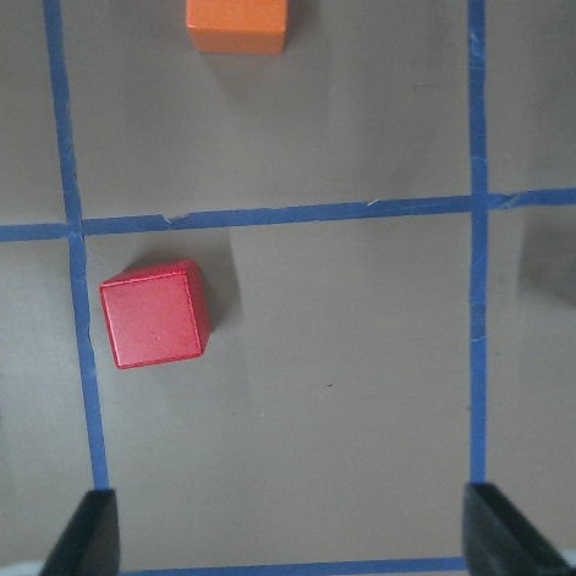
which way do i move the gripper sideways to get away from the red block at (x=157, y=314)?
right
Hey, if I want the gripper to line up with the red block at (x=157, y=314), should it head down or up in the picture?
up
